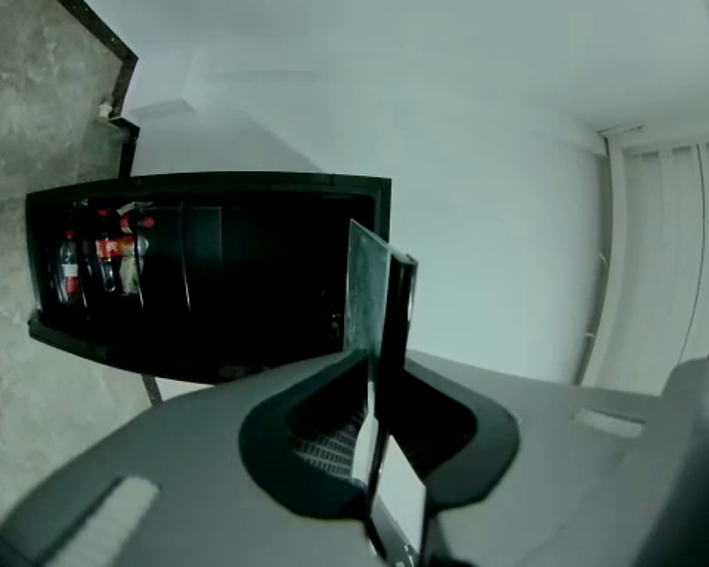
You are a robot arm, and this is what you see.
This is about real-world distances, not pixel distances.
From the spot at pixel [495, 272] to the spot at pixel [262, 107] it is 1253 millimeters.
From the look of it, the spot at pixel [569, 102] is 629 millimeters from the camera.
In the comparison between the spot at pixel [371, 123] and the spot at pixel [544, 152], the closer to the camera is the spot at pixel [371, 123].
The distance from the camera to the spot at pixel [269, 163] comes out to 729 millimeters.
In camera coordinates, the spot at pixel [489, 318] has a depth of 1012 millimeters.
